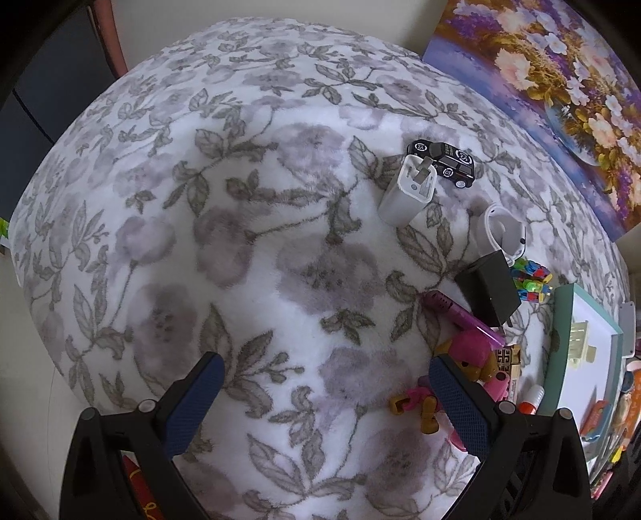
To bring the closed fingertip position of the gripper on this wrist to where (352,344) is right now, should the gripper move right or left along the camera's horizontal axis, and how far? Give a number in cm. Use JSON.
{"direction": "right", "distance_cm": 1.9}

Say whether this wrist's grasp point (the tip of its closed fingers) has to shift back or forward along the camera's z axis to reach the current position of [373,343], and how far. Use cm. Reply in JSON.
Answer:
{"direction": "forward", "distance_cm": 3.2}

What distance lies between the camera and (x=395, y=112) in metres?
0.222

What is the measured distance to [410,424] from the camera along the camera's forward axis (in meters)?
0.151

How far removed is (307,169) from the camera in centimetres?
18.8

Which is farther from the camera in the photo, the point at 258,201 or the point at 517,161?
the point at 517,161

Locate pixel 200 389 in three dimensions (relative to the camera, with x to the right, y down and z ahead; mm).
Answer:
(-49, 43, 82)

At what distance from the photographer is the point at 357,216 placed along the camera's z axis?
18.3 cm

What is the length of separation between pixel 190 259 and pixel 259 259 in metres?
0.053

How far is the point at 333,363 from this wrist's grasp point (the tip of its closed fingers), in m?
0.033

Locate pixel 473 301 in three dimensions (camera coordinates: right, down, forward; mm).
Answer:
(118, 15, 170)

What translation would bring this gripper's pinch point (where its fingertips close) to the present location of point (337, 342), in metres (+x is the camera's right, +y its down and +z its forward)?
(0.009, 0.006, 0.030)

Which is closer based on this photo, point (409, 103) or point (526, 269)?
point (526, 269)

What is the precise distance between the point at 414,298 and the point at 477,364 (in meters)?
0.068

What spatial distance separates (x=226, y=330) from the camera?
15.4cm

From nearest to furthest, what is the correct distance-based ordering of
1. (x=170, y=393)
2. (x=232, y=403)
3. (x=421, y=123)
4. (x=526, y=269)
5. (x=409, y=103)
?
(x=170, y=393)
(x=232, y=403)
(x=526, y=269)
(x=421, y=123)
(x=409, y=103)

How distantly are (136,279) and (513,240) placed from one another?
1.066 ft

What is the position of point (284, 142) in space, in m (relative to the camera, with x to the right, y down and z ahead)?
(-0.036, -0.125, 0.193)

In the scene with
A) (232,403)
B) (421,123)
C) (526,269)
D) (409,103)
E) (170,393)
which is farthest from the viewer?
(409,103)

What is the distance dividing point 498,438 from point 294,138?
244 millimetres

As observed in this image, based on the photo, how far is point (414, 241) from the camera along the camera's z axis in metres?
0.184

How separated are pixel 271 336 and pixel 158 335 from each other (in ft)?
0.280

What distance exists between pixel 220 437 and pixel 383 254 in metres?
0.178

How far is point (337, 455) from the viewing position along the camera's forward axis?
0.461ft

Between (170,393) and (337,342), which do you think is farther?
(337,342)

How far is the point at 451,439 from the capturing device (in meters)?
0.143

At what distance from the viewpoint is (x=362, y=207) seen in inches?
7.30
